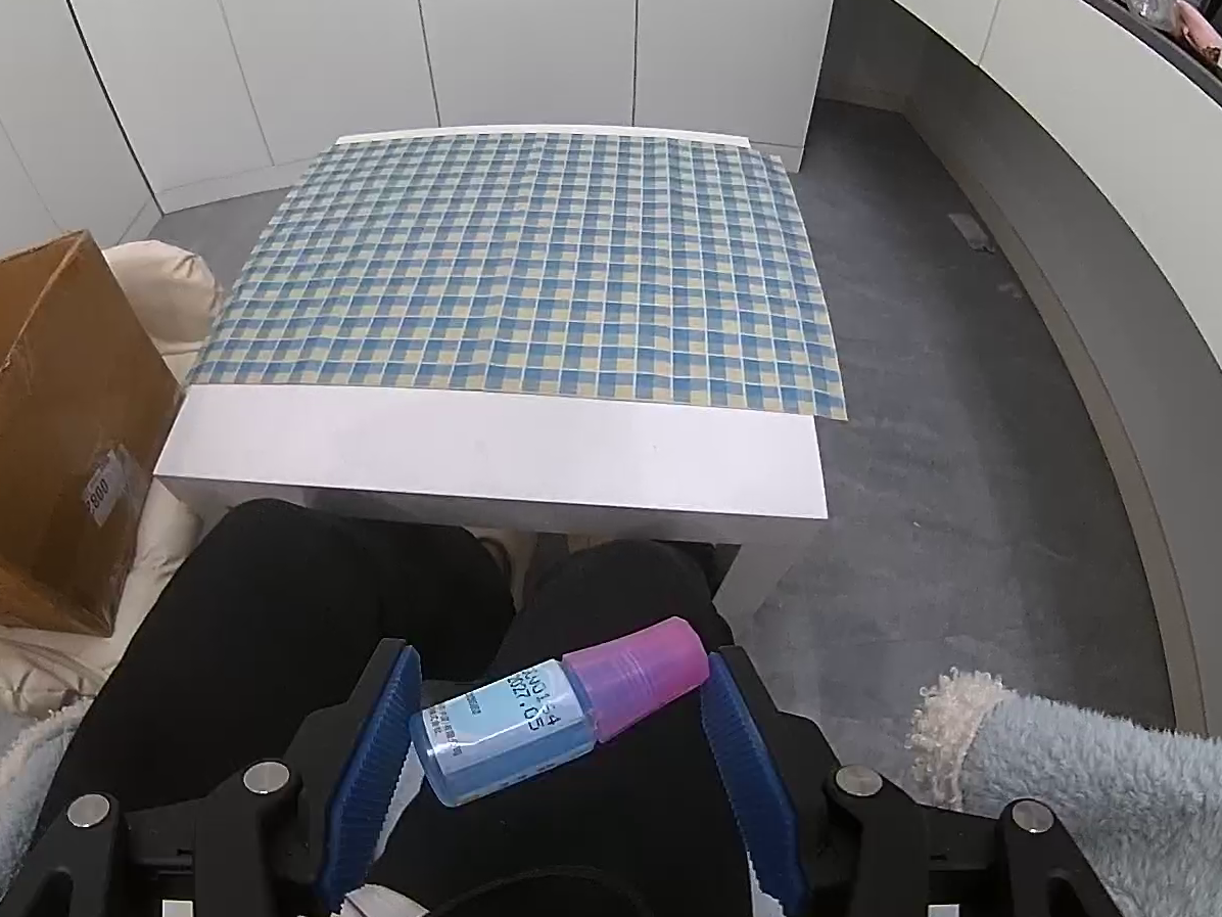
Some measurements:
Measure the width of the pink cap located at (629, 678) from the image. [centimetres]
I'd say 1.5 centimetres.
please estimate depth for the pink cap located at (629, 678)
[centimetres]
Estimated at 11.0 centimetres.
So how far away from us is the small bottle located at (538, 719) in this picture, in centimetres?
That's 10.3 centimetres.
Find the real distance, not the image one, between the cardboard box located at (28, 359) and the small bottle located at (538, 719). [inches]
Best guess: 18.1 inches.
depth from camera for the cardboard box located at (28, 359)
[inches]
Around 12.9 inches.
